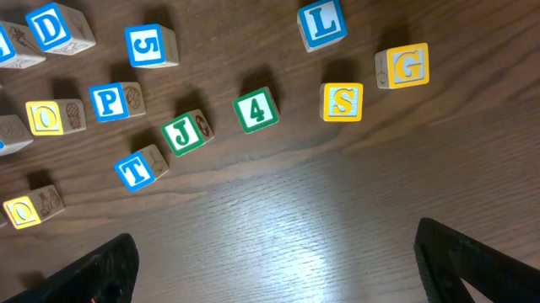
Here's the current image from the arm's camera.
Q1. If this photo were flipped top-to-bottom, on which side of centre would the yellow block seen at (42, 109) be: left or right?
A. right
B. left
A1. B.

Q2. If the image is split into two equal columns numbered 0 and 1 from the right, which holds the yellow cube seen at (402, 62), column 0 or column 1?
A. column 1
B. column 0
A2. B.

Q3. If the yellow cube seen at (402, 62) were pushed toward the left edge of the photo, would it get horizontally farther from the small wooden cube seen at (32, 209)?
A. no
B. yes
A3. A.

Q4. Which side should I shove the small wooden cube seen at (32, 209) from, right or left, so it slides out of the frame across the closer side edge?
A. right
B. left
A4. A.

